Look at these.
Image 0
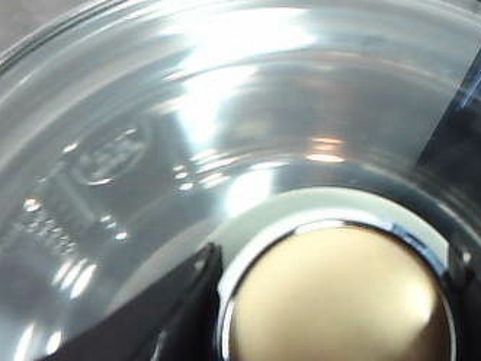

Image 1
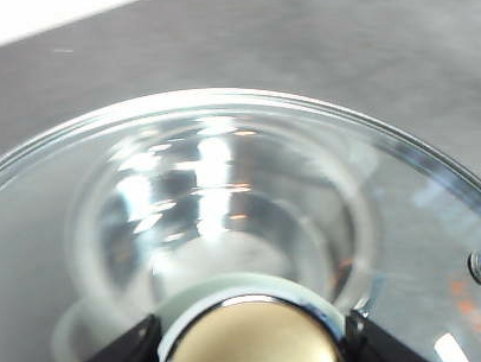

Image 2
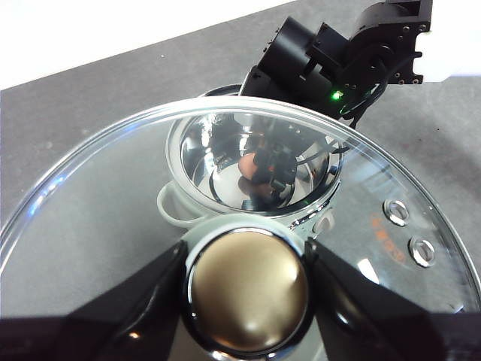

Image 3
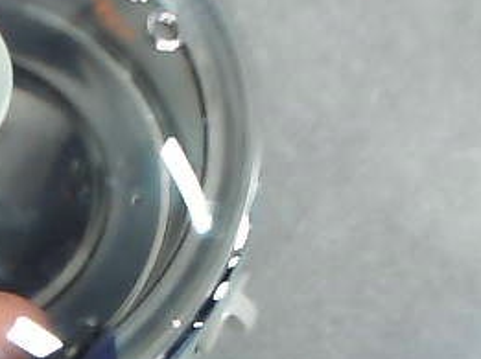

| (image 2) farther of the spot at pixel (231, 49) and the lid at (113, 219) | the spot at pixel (231, 49) |
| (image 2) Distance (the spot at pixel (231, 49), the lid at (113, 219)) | 0.482 meters |
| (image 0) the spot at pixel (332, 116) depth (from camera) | 0.201 meters |
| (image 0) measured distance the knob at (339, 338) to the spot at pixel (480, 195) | 0.108 meters |
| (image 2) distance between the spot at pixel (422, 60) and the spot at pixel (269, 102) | 0.160 meters |
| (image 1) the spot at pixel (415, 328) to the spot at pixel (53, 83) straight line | 0.627 meters |
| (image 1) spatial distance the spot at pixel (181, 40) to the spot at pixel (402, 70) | 0.305 meters |
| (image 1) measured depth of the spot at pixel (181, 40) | 0.767 meters |
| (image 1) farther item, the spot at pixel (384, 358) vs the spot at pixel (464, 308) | the spot at pixel (464, 308) |
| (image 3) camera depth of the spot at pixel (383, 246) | 0.472 meters |
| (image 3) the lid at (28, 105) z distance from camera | 0.438 meters |
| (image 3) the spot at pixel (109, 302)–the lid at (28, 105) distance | 0.112 meters |
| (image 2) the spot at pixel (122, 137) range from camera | 0.177 meters |
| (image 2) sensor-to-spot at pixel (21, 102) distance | 0.685 meters |
